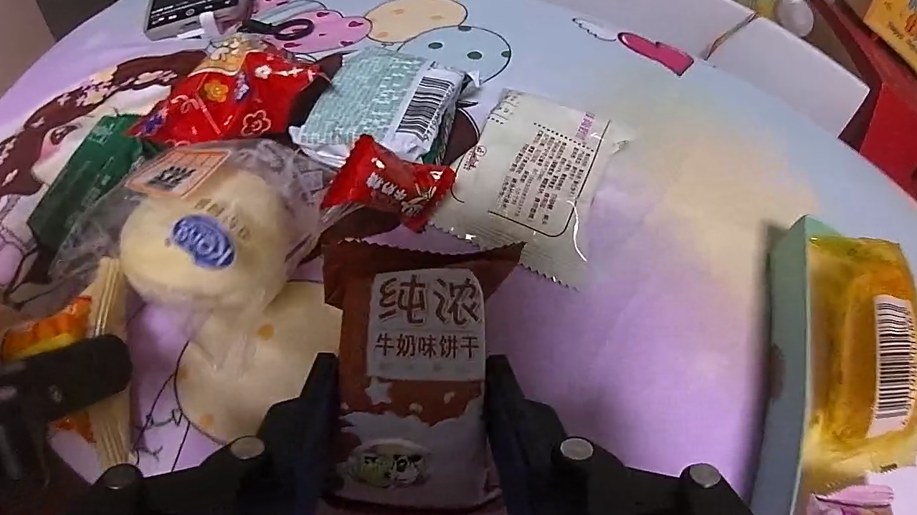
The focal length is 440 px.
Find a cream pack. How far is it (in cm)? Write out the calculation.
Pixel: (534, 175)
Opposite edges: (468, 152), (591, 205)
Span in pixels = √((591 - 468)² + (205 - 152)²) = 134 px
Actual span ≈ 5.1 cm
Distance from the camera = focal length · actual span / span in pixels = 440 · 5.1 / 134 = 16.7 cm
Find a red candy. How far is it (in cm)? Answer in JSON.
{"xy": [393, 182], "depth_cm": 14.1}
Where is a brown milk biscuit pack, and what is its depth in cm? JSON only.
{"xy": [411, 361], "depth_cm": 11.2}
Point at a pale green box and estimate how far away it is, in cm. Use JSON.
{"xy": [784, 316], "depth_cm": 12.8}
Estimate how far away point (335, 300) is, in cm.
12.8
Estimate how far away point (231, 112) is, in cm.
16.2
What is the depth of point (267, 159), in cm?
12.8
